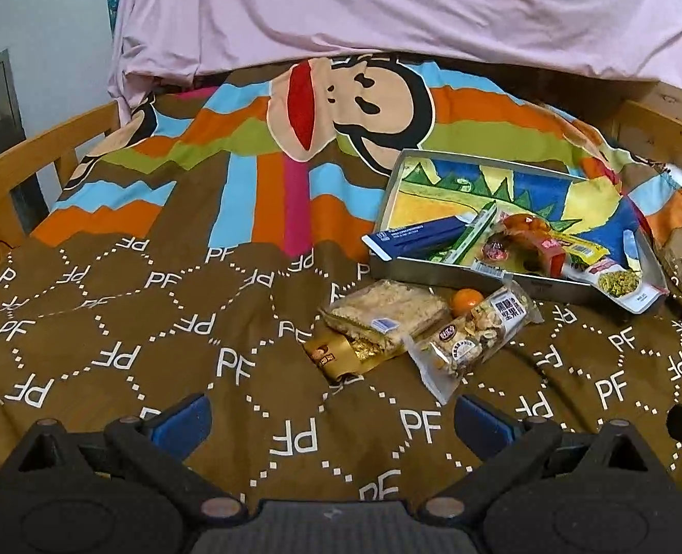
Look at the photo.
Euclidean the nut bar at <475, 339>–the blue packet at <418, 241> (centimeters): 15
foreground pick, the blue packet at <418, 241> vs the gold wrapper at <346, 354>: gold wrapper
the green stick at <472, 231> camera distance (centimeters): 42
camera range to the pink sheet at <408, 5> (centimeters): 62
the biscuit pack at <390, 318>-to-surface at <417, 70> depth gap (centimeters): 33
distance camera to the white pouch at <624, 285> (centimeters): 31
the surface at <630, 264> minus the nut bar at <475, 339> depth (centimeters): 9
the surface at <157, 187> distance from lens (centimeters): 45
